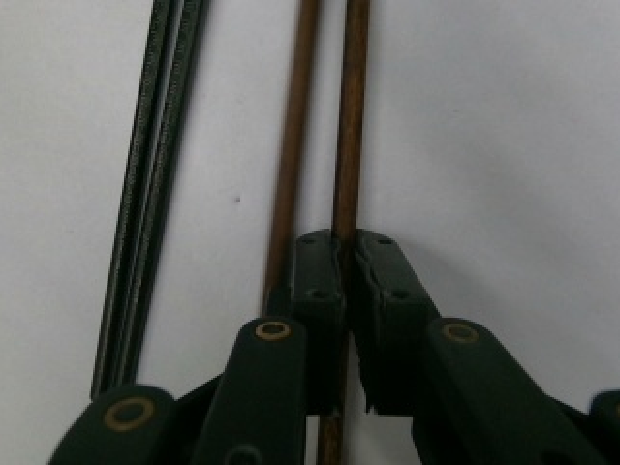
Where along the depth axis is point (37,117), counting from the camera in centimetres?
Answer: 10.2
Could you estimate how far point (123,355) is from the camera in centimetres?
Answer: 10.5
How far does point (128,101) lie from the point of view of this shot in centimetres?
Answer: 10.1
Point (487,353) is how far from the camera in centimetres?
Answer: 6.3
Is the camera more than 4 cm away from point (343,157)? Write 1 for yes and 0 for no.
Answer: 1
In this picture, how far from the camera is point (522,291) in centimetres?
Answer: 10.1
